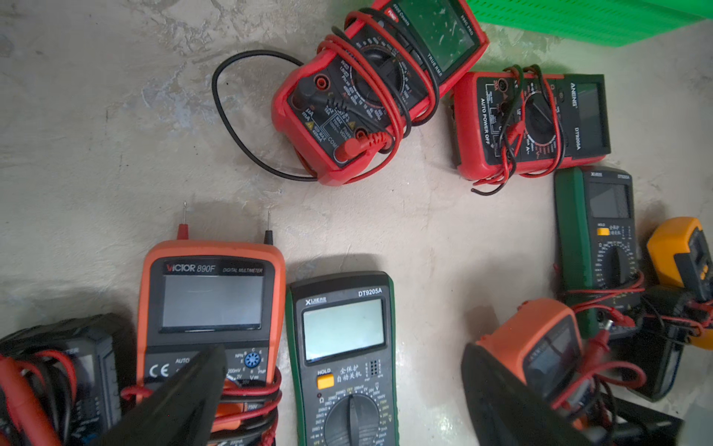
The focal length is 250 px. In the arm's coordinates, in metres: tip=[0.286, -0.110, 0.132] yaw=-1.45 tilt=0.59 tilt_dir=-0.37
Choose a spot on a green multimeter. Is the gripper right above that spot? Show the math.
Green multimeter: pixel (340, 307)
Where the gripper would land: (308, 297)
Error right in the image ≈ 0.024 m
Error up in the image ≈ -0.009 m
Image right, in the arm's axes = (cos(yaw), sin(yaw)) = (cos(-1.45), sin(-1.45)) = (0.121, -0.993)
Image up, in the arm's axes = (-sin(yaw), cos(yaw)) = (0.993, 0.121)
Move = error right * image right + error up * image up = 0.024 * (0.121, -0.993) + (-0.009) * (0.993, 0.121) = (-0.006, -0.025) m
Target = tip + move = (0.286, -0.110) + (-0.006, -0.025) = (0.280, -0.135) m
Distance to move = sqrt((-0.006)^2 + (-0.025)^2) = 0.026 m
Lined up (within 0.02 m)? 0.026 >= 0.02, so no
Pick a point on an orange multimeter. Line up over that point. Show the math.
Orange multimeter: pixel (536, 344)
Where the gripper would land: (308, 297)
Error right in the image ≈ 0.175 m
Error up in the image ≈ -0.041 m
Image right, in the arm's axes = (cos(yaw), sin(yaw)) = (cos(-1.45), sin(-1.45)) = (0.121, -0.993)
Image up, in the arm's axes = (-sin(yaw), cos(yaw)) = (0.993, 0.121)
Move = error right * image right + error up * image up = 0.175 * (0.121, -0.993) + (-0.041) * (0.993, 0.121) = (-0.020, -0.179) m
Target = tip + move = (0.286, -0.110) + (-0.020, -0.179) = (0.266, -0.289) m
Distance to move = sqrt((-0.020)^2 + (-0.179)^2) = 0.180 m
Lined up to begin with (within 0.02 m)? 0.180 >= 0.02, so no
